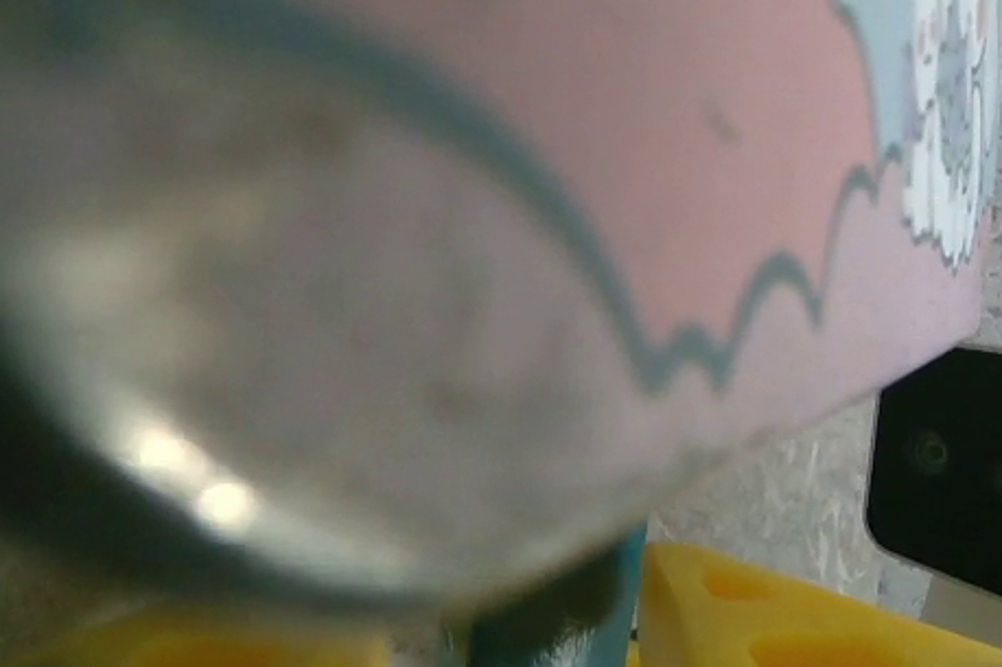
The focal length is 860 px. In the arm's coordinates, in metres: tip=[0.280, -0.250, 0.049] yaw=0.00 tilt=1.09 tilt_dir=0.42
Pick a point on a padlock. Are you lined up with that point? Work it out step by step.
Padlock: pixel (534, 654)
Going straight down, the gripper lands at: (512, 588)
Gap right in the image ≈ -0.001 m
Gap up in the image ≈ -0.007 m
Image right, in the arm's axes = (cos(yaw), sin(yaw)) = (cos(0.00), sin(0.00)) = (1.000, 0.000)
Image up, in the arm's axes = (-sin(yaw), cos(yaw)) = (0.000, 1.000)
Move = gap right * image right + gap up * image up = -0.001 * (1.000, 0.000) + (-0.007) * (0.000, 1.000) = (-0.001, -0.007) m
Target = tip + move = (0.280, -0.250) + (-0.001, -0.007) = (0.279, -0.257) m
Distance to move = sqrt((-0.001)^2 + (-0.007)^2) = 0.007 m
Lined up (within 0.02 m)? 0.007 < 0.02, so yes
